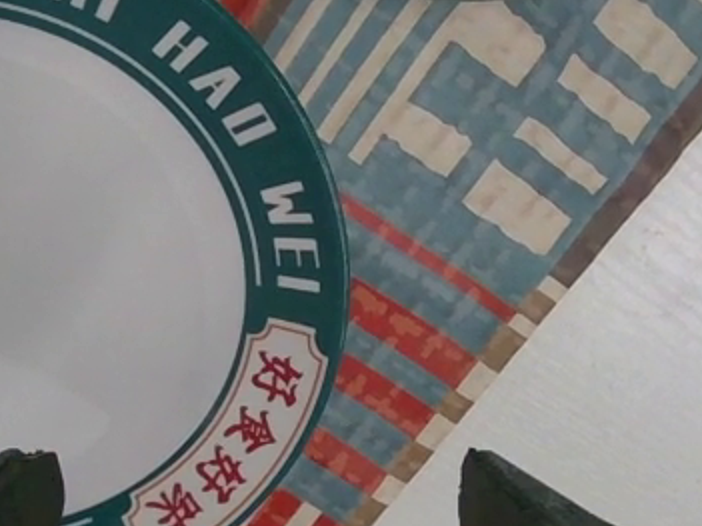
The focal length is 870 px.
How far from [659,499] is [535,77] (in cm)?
17.3

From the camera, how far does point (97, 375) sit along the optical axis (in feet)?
0.79

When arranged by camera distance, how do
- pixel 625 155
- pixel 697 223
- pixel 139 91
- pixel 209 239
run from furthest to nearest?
pixel 697 223 → pixel 625 155 → pixel 209 239 → pixel 139 91

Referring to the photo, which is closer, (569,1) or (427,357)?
(569,1)

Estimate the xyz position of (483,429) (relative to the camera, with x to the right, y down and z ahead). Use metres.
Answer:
(0.044, 0.056, 0.294)

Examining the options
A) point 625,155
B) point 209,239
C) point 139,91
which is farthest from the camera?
point 625,155

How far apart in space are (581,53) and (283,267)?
3.91 inches

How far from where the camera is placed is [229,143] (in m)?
0.22

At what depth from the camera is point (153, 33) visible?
0.20m

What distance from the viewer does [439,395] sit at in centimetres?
27.5

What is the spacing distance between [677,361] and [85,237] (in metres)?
0.20

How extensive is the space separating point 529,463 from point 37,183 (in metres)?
0.19

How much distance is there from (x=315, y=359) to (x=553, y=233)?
3.20 inches

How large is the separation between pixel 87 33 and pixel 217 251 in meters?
0.07

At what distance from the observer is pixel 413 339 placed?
10.59 inches

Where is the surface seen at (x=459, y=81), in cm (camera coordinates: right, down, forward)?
(2.8, -4.8, 24.3)

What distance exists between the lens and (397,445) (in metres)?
0.28

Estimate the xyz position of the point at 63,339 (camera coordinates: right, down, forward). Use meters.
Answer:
(-0.081, 0.021, 0.235)

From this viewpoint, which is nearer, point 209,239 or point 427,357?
point 209,239

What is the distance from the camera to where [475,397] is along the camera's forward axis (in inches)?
10.91

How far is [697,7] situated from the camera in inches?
9.92

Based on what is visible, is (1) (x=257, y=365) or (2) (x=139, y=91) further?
(1) (x=257, y=365)

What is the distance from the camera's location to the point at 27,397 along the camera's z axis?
0.24 m
